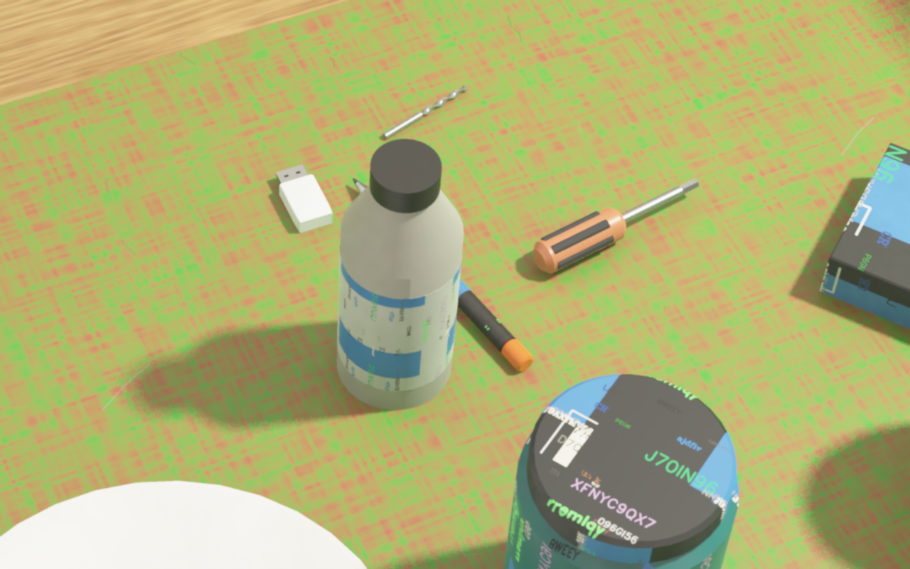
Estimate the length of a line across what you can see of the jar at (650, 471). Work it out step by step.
True size ≈ 8.7 cm
Opposite edges: (517, 471), (736, 471)
Apparent size = 736 - 517 = 219 px
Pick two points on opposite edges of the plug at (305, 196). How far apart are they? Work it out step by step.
True size ≈ 1.9 cm
Opposite edges: (285, 206), (320, 189)
Apparent size = √((320 - 285)² + (206 - 189)²) = 39 px
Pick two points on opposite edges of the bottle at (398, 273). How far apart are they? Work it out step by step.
True size ≈ 5.2 cm
Opposite edges: (339, 271), (459, 277)
Apparent size = √((459 - 339)² + (277 - 271)²) = 120 px
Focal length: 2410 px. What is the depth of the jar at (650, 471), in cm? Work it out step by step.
Depth = focal length × true size / apparent size = 2410 × 8.7 / 219 = 95.7 cm
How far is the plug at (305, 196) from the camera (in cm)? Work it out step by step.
Depth = focal length × true size / apparent size = 2410 × 1.9 / 39 = 117.4 cm
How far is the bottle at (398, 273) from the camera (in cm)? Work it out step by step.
Depth = focal length × true size / apparent size = 2410 × 5.2 / 120 = 104.4 cm
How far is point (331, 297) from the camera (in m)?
1.13
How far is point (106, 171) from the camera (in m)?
1.17
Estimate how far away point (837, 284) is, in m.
1.14
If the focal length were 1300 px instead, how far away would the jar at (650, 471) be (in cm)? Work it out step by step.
Depth = focal length × true size / apparent size = 1300 × 8.7 / 219 = 51.6 cm
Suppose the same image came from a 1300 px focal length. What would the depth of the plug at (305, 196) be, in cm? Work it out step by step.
Depth = focal length × true size / apparent size = 1300 × 1.9 / 39 = 63.3 cm
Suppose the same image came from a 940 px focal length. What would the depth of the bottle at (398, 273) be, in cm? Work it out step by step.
Depth = focal length × true size / apparent size = 940 × 5.2 / 120 = 40.7 cm
